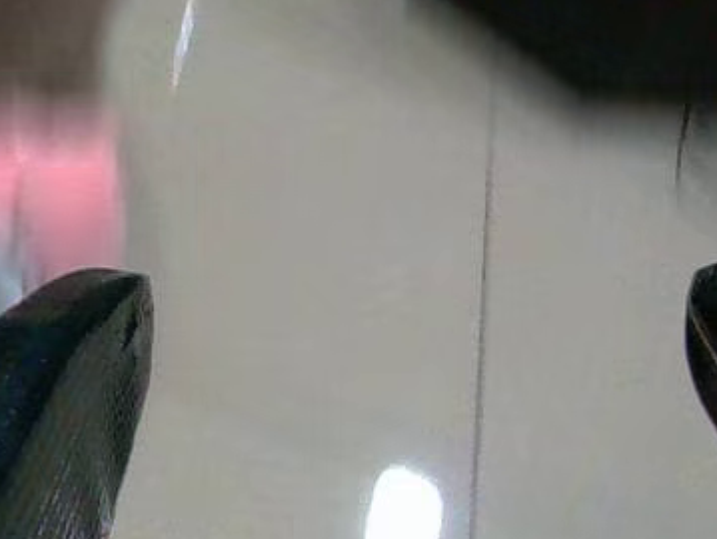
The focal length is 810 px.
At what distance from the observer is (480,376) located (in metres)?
0.834

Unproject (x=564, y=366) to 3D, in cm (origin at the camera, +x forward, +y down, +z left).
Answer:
(87.7, 10.5, -22.1)

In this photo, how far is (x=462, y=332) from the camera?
863 millimetres

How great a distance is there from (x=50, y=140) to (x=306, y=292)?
1.602 feet

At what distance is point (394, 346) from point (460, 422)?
3.91 inches

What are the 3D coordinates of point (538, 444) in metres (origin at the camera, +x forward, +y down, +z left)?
(0.799, 0.171, -0.175)

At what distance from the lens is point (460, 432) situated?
78.1 cm

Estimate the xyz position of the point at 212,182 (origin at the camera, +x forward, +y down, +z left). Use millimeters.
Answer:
(888, -95, 162)

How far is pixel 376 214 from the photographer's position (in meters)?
0.940

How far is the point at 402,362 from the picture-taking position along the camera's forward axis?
815 millimetres

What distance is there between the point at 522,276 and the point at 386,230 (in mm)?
169

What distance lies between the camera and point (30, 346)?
2.84 inches

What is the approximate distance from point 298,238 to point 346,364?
0.159m

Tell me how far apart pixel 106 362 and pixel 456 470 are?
0.701m

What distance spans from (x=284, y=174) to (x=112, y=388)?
858 mm

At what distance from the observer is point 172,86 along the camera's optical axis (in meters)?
0.977

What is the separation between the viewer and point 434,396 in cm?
80.0

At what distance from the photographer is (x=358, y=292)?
33.64 inches
